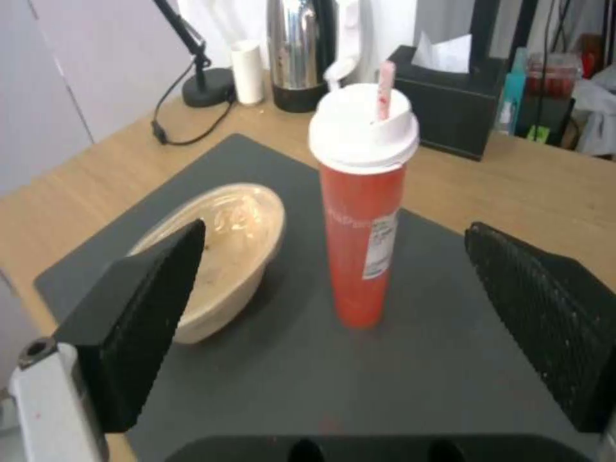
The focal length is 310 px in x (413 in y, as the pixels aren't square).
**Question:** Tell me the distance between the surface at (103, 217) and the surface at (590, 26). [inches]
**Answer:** 113.2

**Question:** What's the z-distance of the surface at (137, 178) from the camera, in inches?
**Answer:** 22.6

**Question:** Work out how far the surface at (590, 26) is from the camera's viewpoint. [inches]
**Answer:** 81.2

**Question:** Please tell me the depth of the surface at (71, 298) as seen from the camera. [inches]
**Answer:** 15.8

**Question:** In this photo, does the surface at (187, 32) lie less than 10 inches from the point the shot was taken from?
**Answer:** Nope

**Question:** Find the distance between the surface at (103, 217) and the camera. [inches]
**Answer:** 19.9

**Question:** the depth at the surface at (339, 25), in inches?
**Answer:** 26.3

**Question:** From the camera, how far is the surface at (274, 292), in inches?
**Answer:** 15.4

